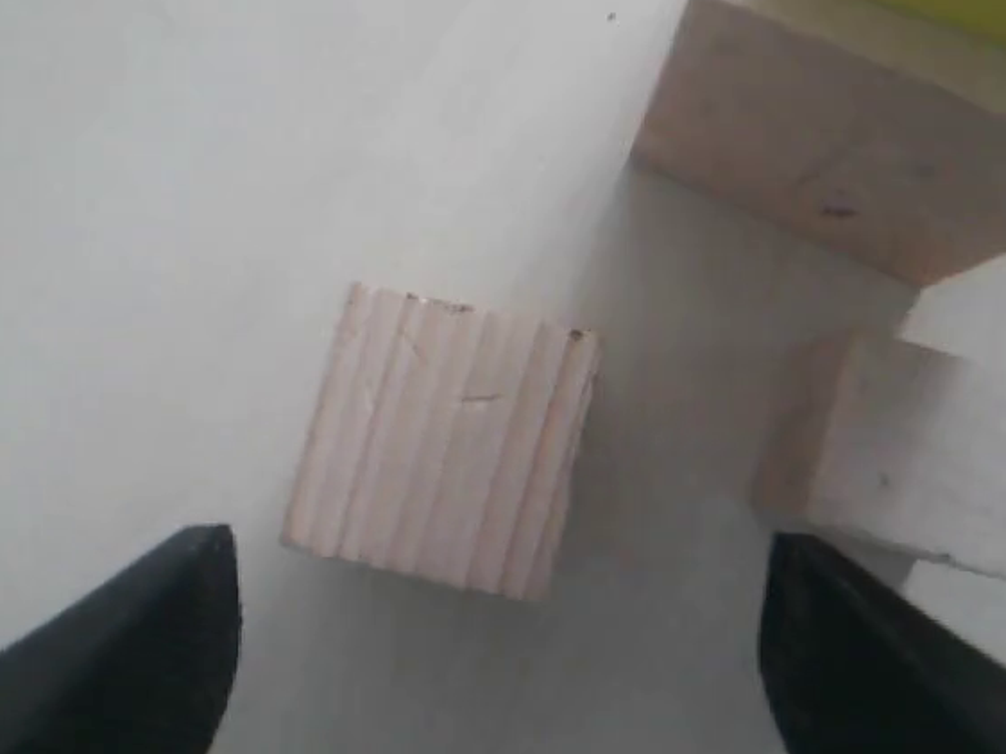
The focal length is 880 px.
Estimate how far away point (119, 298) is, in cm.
21.2
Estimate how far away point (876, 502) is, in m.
0.17
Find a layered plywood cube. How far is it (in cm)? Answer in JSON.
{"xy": [435, 475], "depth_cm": 15.5}
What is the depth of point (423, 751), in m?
0.20
